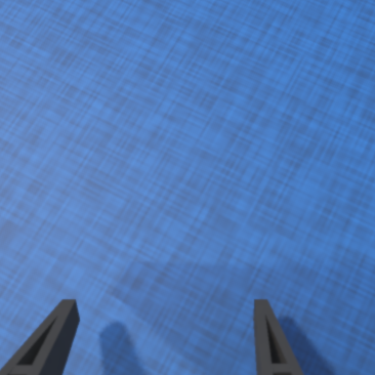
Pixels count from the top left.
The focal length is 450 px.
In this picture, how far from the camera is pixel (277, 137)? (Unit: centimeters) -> 13.0 centimeters
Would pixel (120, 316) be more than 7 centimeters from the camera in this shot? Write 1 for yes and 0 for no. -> 1
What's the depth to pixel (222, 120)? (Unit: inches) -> 5.3 inches
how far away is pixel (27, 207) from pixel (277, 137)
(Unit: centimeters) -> 7.4 centimeters
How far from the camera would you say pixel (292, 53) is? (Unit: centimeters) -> 13.8 centimeters
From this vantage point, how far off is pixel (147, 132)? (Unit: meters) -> 0.136 meters
